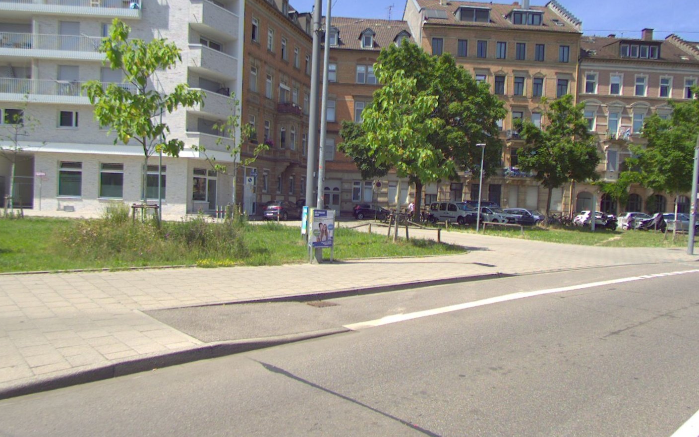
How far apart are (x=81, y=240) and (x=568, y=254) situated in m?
15.1

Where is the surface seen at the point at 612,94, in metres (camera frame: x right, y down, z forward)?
(26.08, -11.87, 51.20)

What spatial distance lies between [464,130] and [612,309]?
22.6m

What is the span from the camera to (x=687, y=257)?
1982cm

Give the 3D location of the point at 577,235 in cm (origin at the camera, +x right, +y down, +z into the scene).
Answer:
(1250, 89, 2819)

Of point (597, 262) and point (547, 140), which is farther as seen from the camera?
point (547, 140)

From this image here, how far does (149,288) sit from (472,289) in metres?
6.06

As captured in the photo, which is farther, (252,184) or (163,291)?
(252,184)

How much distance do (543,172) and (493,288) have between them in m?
27.7

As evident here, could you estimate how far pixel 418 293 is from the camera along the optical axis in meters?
9.28

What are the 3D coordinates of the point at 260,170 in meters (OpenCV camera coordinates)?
(-7.09, -3.61, 38.35)

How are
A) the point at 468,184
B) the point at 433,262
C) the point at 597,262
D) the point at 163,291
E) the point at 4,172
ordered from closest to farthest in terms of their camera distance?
the point at 163,291, the point at 433,262, the point at 597,262, the point at 4,172, the point at 468,184

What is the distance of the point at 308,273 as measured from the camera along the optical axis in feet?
32.7

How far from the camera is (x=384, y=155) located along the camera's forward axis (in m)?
18.3

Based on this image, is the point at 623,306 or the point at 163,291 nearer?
the point at 163,291

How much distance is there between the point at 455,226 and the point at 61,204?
25754mm

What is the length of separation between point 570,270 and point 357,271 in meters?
6.65

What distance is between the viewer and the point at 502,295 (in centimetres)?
931

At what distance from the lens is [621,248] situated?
69.3ft

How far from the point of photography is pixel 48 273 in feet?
25.9

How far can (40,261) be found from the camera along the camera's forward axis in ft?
29.0

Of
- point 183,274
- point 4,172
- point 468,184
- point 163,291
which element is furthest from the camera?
point 468,184

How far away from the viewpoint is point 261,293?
788 cm
